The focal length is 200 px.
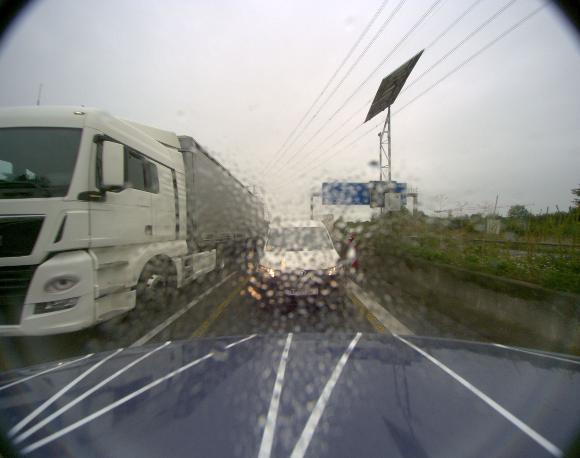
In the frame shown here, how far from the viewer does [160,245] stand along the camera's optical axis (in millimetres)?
4066

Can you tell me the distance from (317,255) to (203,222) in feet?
11.6

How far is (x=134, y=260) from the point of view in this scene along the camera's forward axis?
3.46 m

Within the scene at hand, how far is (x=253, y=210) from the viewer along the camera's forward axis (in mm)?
13677

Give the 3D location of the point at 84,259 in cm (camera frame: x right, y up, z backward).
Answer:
(-266, -36, -262)

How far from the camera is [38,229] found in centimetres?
244

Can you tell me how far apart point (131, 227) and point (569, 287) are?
5699mm

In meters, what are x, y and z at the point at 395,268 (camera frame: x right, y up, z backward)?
(2.70, -0.97, -5.30)

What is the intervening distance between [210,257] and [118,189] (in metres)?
3.94

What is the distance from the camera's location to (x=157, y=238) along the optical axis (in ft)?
13.0

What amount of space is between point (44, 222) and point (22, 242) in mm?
294

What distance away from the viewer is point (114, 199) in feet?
9.09

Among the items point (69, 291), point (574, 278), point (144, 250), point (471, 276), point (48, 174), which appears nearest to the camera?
point (574, 278)

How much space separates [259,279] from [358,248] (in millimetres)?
6113

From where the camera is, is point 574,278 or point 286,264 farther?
point 286,264

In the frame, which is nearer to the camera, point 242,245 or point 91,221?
point 91,221

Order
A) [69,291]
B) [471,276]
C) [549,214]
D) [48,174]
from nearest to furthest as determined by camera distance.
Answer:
[69,291] → [471,276] → [48,174] → [549,214]

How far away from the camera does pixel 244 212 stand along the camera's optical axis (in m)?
11.0

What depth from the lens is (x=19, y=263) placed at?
7.88 feet

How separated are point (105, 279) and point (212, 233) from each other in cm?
370

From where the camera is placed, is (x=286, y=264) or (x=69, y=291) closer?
(x=69, y=291)

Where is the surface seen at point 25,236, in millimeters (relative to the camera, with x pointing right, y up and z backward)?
(-3093, -55, -2369)

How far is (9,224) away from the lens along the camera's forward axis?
2418 millimetres
